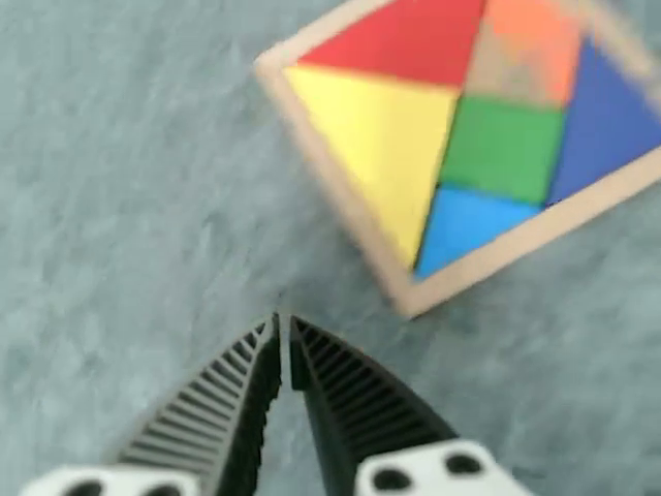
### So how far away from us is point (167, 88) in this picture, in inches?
I'd estimate 7.9 in.

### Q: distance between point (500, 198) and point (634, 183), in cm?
That's roughly 4.5 cm.

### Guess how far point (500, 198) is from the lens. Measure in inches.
Approximately 6.3 in.

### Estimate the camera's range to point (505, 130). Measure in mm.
Somewhere near 164 mm.

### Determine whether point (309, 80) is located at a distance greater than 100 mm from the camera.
yes

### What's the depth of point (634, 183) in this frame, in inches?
Estimated at 6.3 in.

